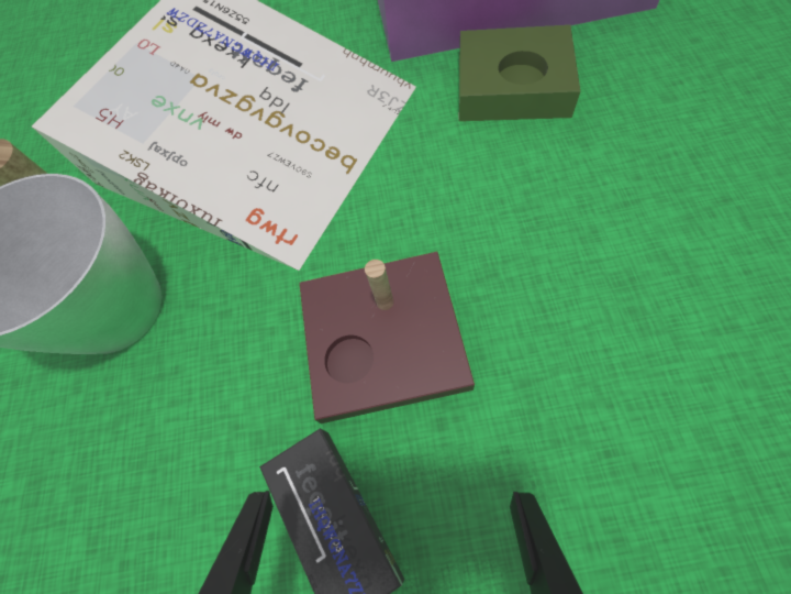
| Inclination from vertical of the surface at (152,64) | 73° |
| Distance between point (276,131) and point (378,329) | 5 inches |
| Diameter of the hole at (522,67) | 1 inch |
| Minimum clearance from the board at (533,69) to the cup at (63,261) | 7 inches |
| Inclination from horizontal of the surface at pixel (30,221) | 80° |
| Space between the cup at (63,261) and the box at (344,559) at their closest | 4 inches |
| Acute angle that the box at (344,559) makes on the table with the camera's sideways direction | 58° |
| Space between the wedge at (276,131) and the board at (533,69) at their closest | 1 inch |
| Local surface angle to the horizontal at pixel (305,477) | 0° |
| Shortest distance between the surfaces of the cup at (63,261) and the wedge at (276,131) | 1 inch |
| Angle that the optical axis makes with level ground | 65° |
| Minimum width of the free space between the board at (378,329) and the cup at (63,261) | 3 inches |
